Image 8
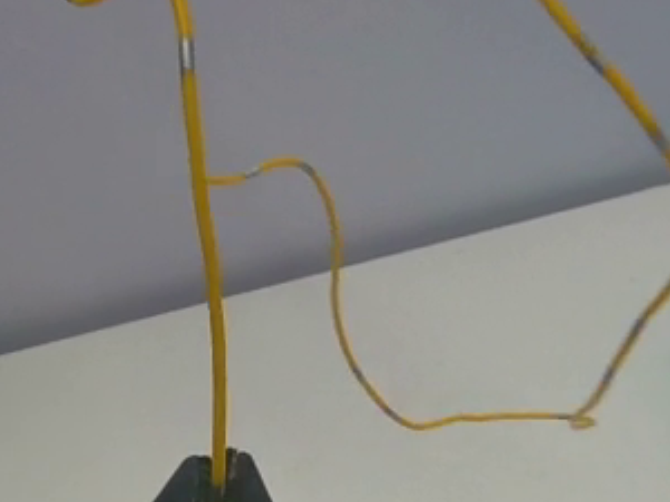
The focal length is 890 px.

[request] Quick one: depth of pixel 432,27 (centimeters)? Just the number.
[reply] 66.6
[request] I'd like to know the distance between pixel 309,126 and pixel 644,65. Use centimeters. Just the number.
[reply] 27.5
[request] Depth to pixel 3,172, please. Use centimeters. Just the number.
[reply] 60.7
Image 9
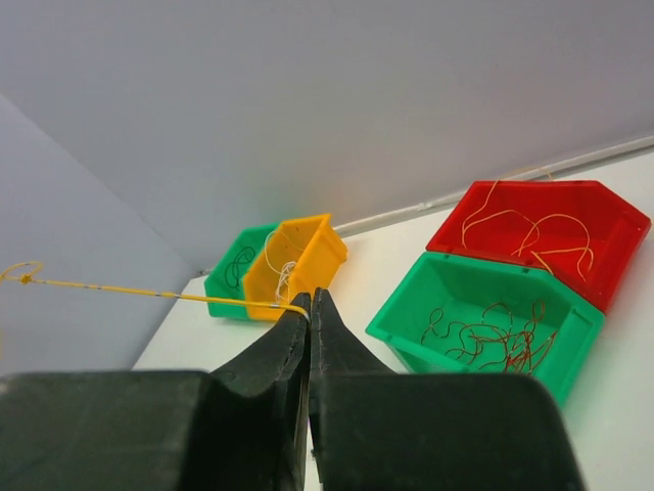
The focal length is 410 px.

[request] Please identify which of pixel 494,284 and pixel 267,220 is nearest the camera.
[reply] pixel 494,284
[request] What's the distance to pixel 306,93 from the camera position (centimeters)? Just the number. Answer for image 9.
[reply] 61.2
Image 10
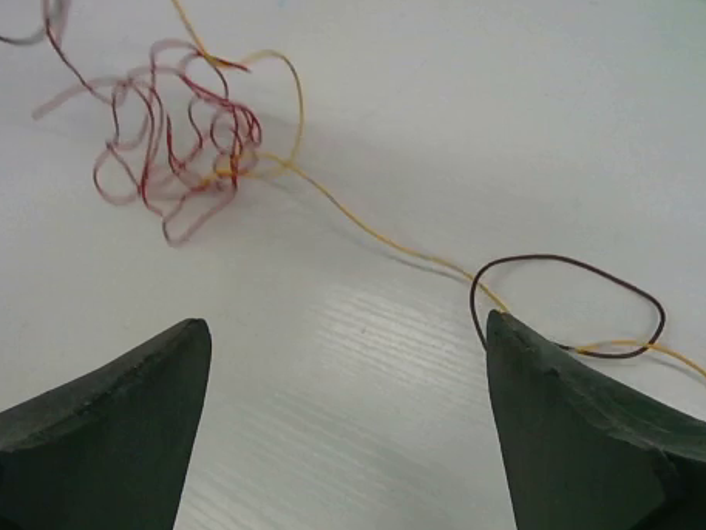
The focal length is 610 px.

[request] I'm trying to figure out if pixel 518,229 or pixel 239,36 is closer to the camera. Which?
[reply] pixel 518,229
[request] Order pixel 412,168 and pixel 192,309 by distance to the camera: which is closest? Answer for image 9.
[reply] pixel 412,168
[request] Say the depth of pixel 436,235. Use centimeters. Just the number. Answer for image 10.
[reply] 28.2
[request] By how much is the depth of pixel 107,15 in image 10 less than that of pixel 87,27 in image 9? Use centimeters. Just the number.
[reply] 24.2
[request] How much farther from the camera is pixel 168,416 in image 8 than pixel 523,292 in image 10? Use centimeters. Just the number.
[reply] 28.7
